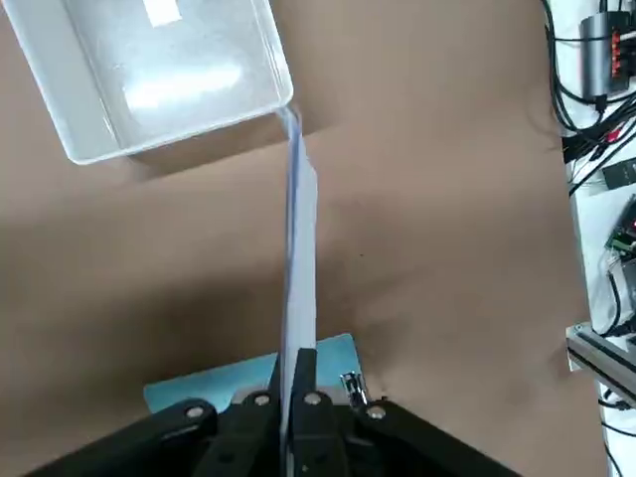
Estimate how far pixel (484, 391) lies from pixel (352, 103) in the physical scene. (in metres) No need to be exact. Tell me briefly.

About 0.46 m.

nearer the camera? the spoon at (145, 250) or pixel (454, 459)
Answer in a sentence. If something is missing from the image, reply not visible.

not visible

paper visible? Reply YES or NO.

YES.

